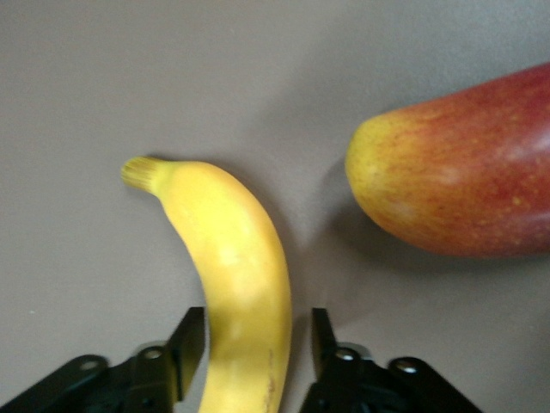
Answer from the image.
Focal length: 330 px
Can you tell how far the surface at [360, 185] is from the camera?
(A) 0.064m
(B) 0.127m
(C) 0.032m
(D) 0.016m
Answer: B
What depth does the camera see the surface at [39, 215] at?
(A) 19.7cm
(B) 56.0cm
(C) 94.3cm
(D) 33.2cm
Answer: A
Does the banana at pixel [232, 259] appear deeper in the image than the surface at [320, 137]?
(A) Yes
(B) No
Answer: B
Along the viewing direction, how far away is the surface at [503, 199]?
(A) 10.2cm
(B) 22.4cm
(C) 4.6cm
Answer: A
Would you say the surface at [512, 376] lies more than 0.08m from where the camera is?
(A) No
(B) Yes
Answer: B
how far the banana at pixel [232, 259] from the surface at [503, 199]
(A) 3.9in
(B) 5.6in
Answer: A
